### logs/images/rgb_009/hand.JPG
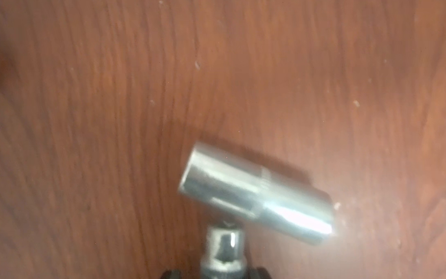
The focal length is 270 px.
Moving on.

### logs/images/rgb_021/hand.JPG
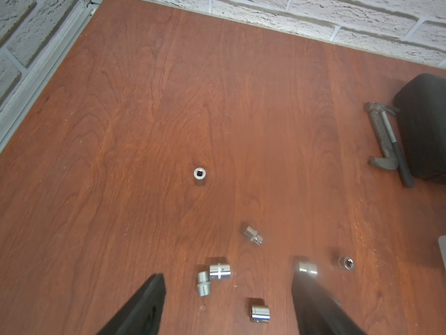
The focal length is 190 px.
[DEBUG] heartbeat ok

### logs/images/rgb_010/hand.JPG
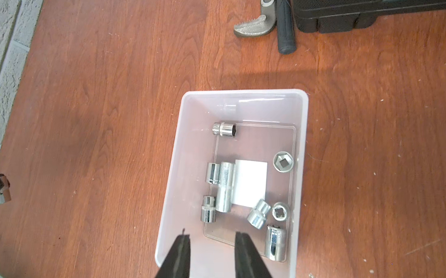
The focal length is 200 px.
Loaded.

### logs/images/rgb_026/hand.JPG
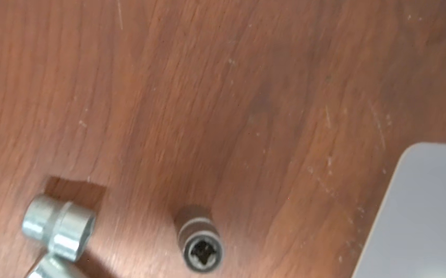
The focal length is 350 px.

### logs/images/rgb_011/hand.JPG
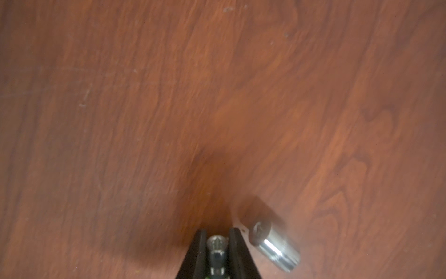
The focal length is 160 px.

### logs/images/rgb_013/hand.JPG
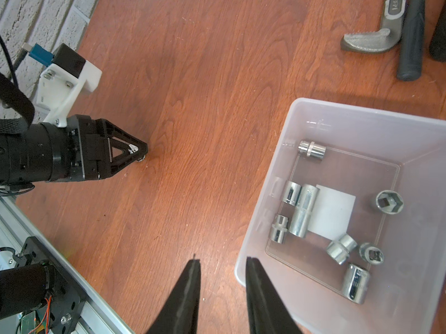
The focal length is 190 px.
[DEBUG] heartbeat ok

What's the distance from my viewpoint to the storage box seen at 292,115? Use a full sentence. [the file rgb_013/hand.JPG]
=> Looking through the camera, the storage box seen at 292,115 is about 154 mm away.
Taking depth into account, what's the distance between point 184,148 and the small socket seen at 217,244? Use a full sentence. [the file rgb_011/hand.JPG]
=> The small socket seen at 217,244 lies at a distance from point 184,148 of about 50 mm.
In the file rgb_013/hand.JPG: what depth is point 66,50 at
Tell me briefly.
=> In camera coordinates, point 66,50 has a depth of 216 mm.
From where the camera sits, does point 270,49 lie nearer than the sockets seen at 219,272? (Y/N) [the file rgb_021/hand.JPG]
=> N.
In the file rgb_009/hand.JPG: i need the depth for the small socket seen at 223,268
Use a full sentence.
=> The photo places the small socket seen at 223,268 at a depth of 95 mm.
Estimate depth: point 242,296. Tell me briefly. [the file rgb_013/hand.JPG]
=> Looking through the camera, point 242,296 is about 206 mm away.
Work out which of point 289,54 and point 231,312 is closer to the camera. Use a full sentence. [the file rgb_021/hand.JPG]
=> Of point 289,54 and point 231,312, the shallower in depth is point 231,312.
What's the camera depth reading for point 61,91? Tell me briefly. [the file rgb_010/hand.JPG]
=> Looking through the camera, point 61,91 is about 418 mm away.
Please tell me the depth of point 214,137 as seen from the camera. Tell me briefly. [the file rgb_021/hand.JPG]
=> Point 214,137 is at a depth of 314 mm.
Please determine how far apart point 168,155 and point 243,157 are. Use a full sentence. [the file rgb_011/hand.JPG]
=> A straight line from point 168,155 to point 243,157 would be 43 mm long.
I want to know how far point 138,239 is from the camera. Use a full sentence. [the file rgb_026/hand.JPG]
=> The estimated depth of point 138,239 from the camera is 137 mm.
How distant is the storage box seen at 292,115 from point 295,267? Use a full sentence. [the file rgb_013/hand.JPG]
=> As the crow flies, point 295,267 to the storage box seen at 292,115 is 141 mm.
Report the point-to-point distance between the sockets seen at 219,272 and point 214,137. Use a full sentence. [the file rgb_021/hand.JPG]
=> Measured in 3D, the distance from the sockets seen at 219,272 to point 214,137 is 188 mm.
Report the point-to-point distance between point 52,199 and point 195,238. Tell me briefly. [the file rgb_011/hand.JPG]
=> As the crow flies, point 52,199 to point 195,238 is 82 mm.
